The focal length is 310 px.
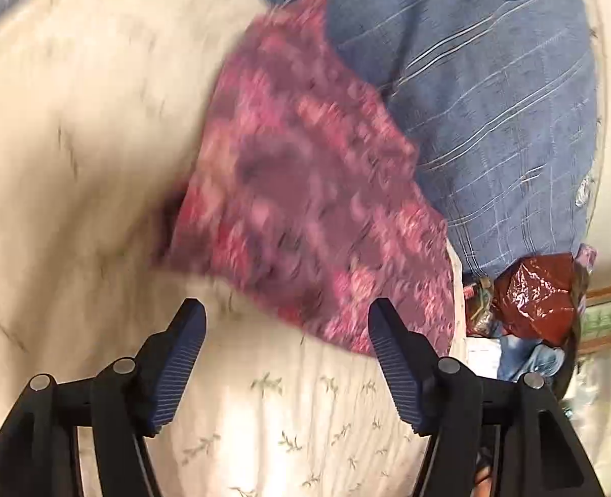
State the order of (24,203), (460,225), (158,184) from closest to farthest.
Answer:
(24,203)
(158,184)
(460,225)

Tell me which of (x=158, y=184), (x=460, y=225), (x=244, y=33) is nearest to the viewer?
(x=158, y=184)

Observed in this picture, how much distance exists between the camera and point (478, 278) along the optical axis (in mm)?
604

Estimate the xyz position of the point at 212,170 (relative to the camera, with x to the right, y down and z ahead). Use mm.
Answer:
(-39, -32, 123)

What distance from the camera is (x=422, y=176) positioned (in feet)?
1.215

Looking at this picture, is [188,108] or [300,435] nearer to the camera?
[188,108]

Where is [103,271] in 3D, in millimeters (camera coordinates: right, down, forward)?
(-67, 9, 88)

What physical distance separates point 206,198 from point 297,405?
4.99 inches

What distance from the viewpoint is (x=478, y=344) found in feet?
1.775

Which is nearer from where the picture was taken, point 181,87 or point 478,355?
point 181,87

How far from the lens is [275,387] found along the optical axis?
154 millimetres

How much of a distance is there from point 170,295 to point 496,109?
34.7 cm

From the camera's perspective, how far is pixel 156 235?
107 millimetres

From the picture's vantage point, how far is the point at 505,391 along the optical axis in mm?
65

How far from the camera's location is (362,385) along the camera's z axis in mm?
221

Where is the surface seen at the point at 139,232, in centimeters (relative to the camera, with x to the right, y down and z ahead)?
(-5.9, -0.5, 10.1)

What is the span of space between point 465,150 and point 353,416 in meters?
0.307

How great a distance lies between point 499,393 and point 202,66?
0.176m

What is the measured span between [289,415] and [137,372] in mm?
119

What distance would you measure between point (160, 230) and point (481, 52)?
30.1cm

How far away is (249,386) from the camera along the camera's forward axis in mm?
140

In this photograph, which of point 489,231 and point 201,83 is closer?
point 201,83

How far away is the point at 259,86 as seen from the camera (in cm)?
15.1
